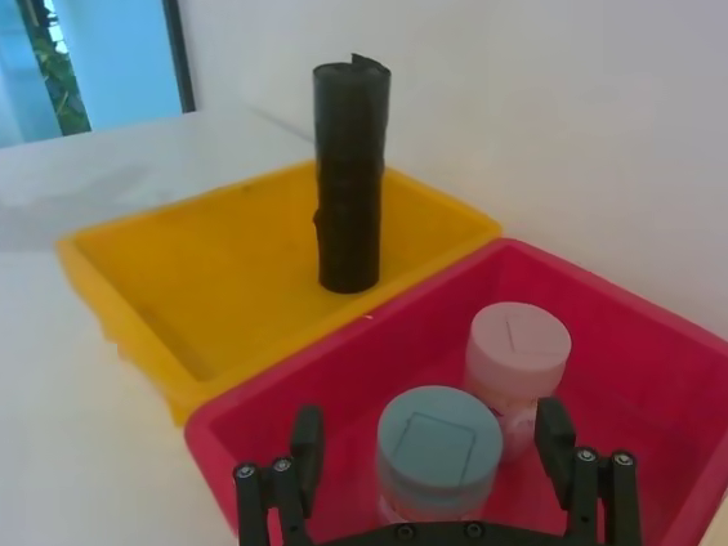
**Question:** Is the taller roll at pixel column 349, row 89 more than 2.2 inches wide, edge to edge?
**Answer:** no

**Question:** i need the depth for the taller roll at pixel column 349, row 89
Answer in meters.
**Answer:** approximately 0.288 meters

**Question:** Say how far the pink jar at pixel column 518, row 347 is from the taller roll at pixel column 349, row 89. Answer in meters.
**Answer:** approximately 0.173 meters

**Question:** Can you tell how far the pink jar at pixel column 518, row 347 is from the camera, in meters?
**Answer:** approximately 0.241 meters

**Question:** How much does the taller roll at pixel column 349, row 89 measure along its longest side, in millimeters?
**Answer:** approximately 160 millimeters

